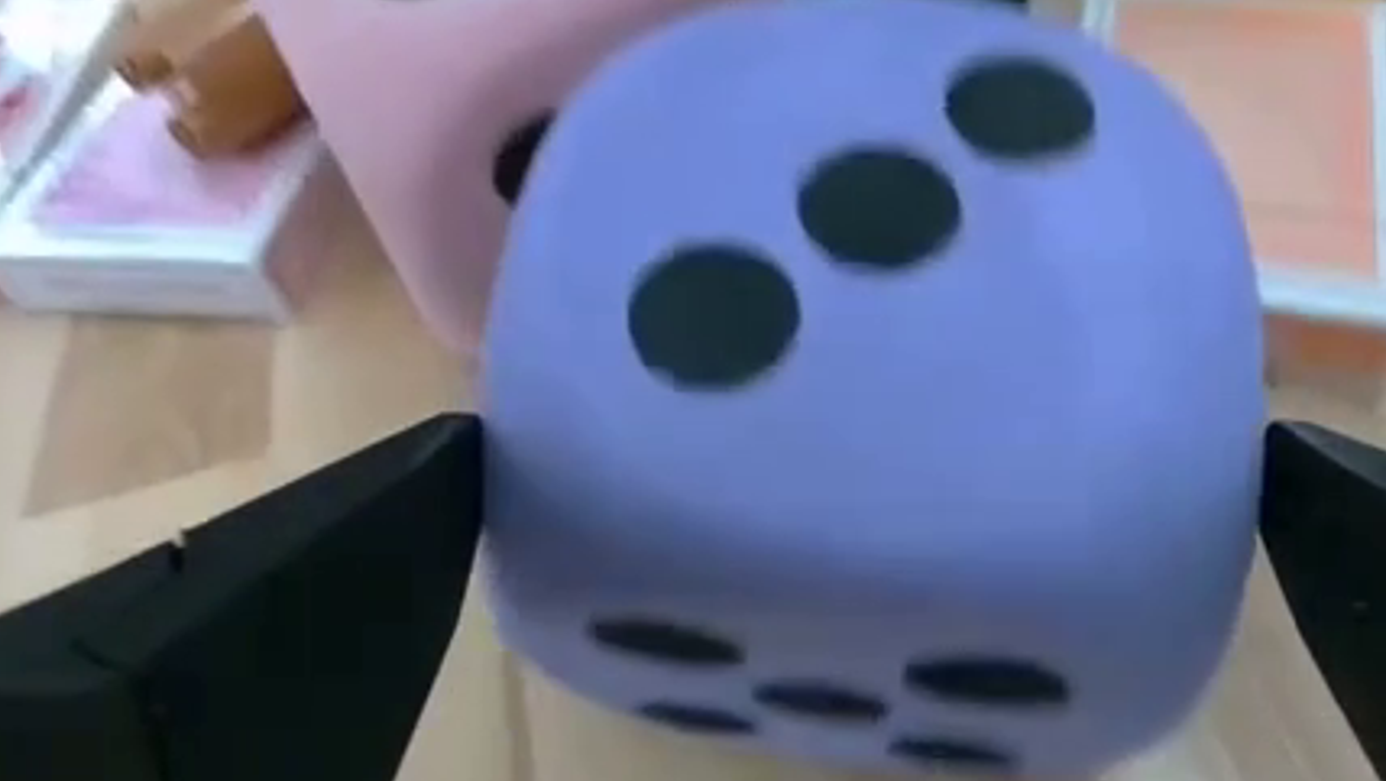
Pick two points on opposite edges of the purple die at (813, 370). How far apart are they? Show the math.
Actual size ≈ 7.6 cm
Edge pixels: (488, 341), (1266, 411)
Size in pixels = √((1266 - 488)² + (411 - 341)²) = 781 px
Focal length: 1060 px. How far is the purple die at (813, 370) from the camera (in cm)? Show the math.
Distance = focal length × actual size / size in pixels = 1060 × 7.6 / 781 = 10.3 cm
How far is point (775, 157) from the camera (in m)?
0.11
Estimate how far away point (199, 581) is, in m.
0.07
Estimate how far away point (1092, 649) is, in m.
0.10
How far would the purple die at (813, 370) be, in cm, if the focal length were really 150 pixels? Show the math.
Distance = focal length × actual size / size in pixels = 150 × 7.6 / 781 = 1.5 cm
